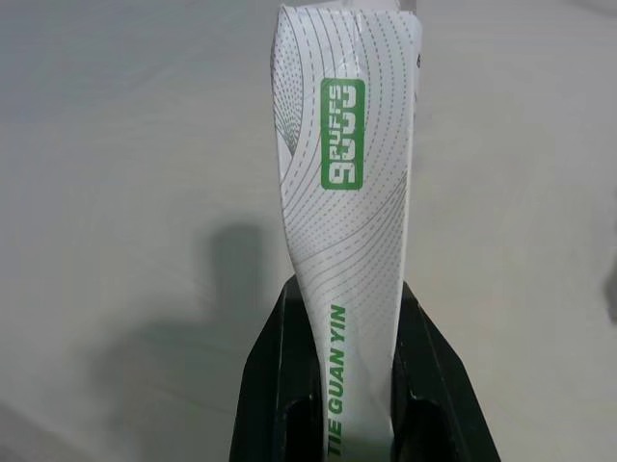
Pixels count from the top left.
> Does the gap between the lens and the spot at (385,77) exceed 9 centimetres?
nope
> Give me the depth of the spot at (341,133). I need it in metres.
0.063 metres
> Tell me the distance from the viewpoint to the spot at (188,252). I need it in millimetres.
252 millimetres
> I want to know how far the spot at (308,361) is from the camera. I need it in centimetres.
6.6 centimetres
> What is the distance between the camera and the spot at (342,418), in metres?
0.066 metres
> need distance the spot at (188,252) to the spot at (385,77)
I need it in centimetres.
21.5 centimetres
